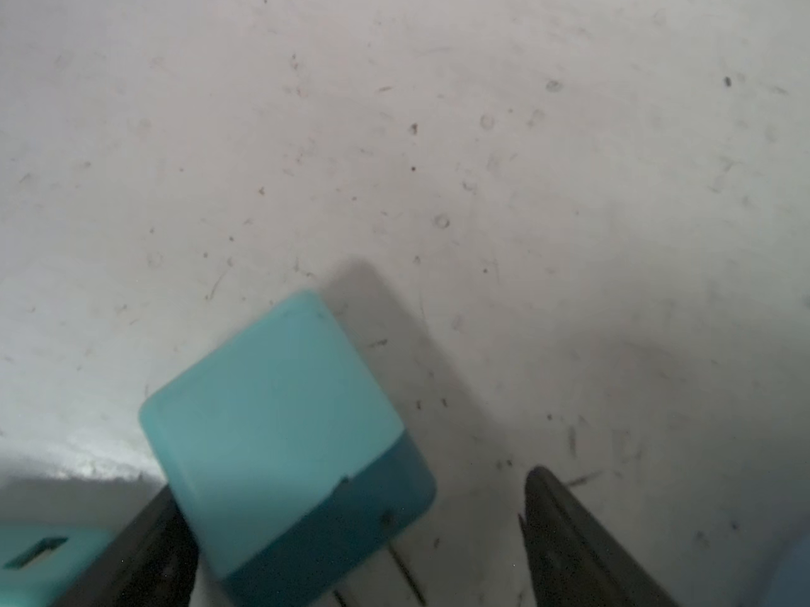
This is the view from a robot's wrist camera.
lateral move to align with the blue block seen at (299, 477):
left 0.011 m
